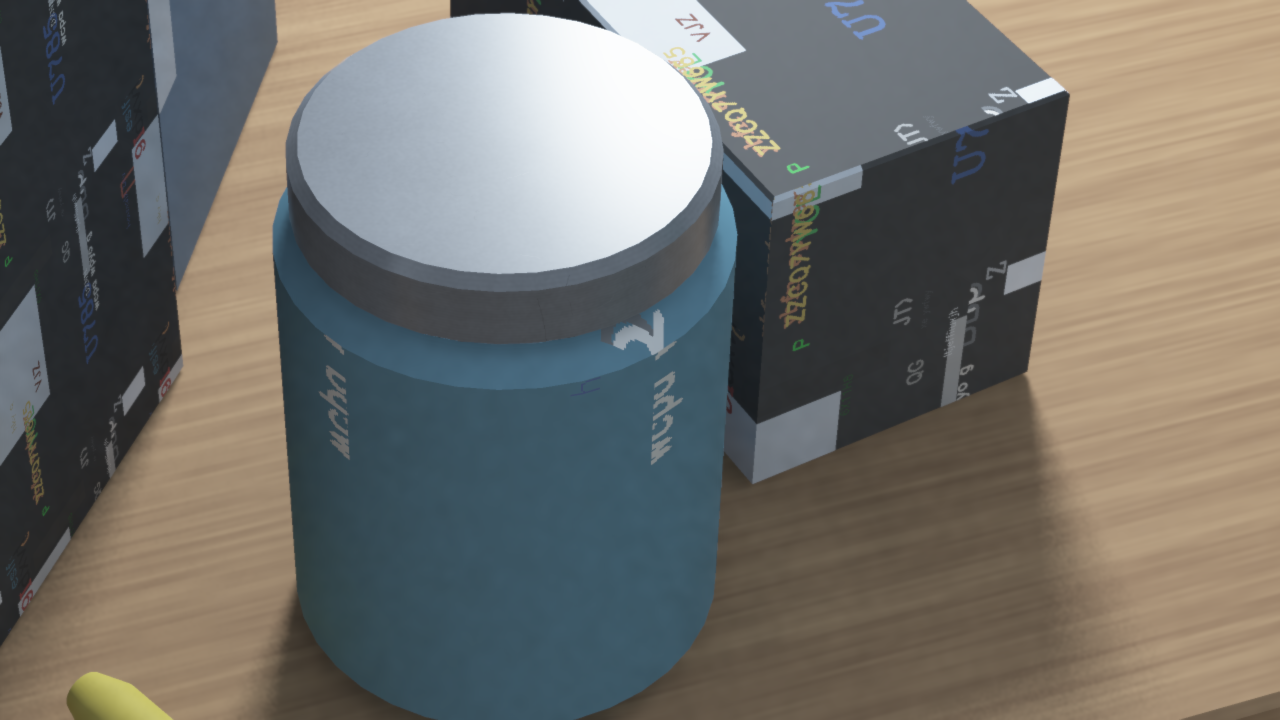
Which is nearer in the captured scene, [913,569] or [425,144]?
[425,144]

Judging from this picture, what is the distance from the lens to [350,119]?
505mm

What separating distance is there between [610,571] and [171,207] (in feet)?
0.49

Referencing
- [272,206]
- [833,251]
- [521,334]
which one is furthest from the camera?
[272,206]

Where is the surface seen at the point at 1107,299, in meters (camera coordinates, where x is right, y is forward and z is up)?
(0.098, 0.641, 0.013)

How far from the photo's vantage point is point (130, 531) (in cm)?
58.5

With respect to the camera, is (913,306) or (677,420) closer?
(677,420)

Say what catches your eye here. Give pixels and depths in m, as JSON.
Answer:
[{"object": "box", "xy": [860, 202], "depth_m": 0.562}]

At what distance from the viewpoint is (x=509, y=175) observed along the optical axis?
49.5 centimetres

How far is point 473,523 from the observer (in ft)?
1.67

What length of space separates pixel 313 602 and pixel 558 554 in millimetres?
58

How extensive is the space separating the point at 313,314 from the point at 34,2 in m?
0.07

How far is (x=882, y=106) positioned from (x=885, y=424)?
0.07 m

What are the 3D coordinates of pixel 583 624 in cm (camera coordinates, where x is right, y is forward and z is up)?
(-1.0, 52.9, -4.6)

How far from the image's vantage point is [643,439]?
0.51m

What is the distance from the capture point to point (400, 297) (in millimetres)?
483

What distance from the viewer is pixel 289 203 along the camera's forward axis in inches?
19.76

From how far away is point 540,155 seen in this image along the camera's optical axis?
499mm
